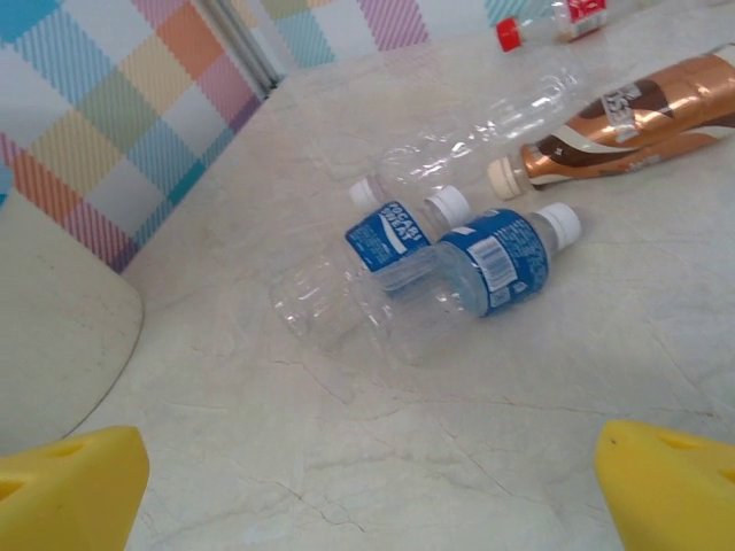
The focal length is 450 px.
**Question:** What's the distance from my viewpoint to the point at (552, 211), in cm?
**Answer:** It's 29.9 centimeters away.

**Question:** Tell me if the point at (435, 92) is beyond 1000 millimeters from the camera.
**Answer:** no

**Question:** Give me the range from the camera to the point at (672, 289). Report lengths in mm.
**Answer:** Somewhere near 264 millimeters.

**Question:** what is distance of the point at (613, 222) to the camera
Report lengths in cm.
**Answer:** Roughly 31.0 centimeters.

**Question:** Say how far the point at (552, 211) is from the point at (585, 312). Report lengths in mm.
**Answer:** That's roughly 70 millimeters.

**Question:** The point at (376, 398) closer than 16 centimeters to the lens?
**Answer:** no

